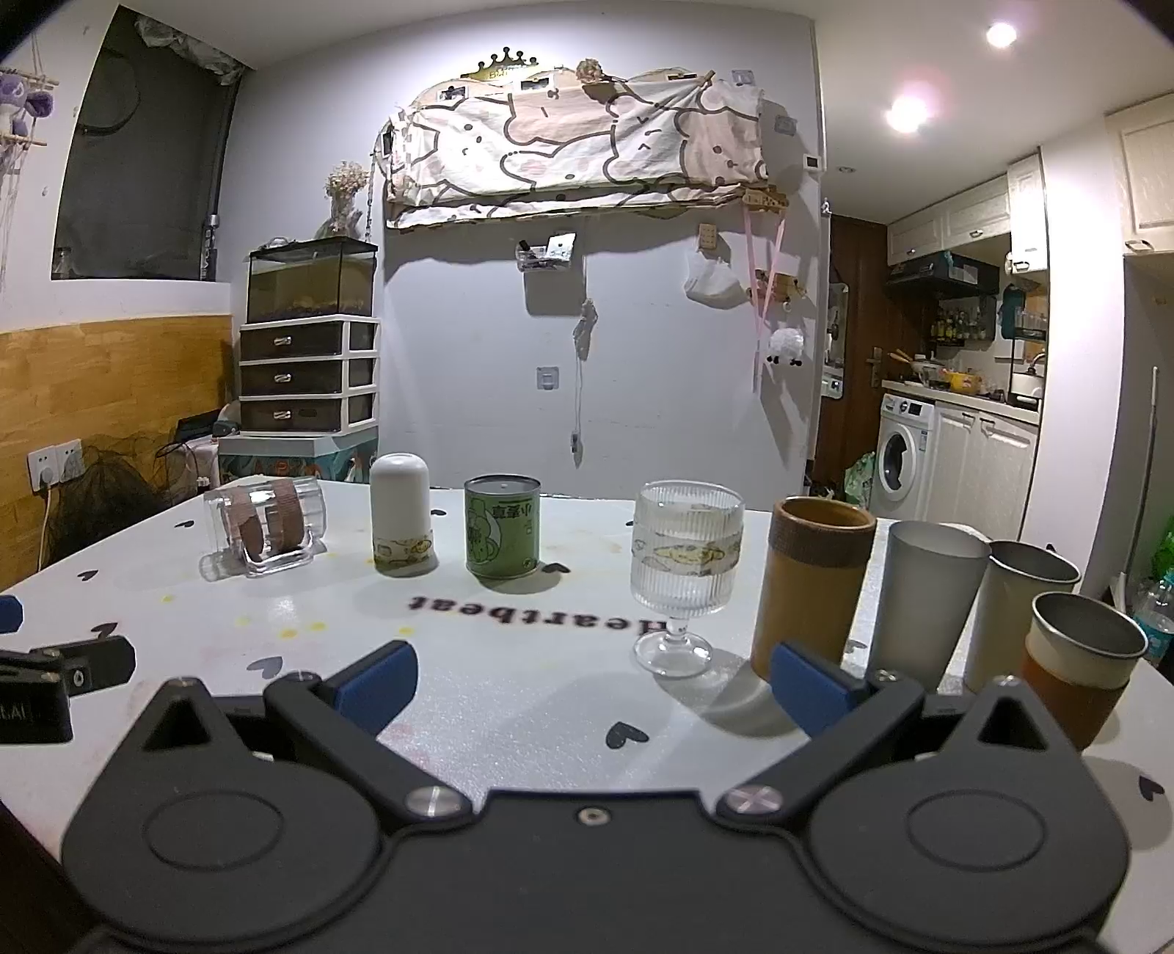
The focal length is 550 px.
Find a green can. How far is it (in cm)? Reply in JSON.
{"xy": [499, 501], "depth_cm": 47.8}
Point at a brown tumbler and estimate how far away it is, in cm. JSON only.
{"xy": [821, 541], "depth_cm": 30.9}
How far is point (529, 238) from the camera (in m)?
1.210
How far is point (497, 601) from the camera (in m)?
0.455
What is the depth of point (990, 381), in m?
2.371
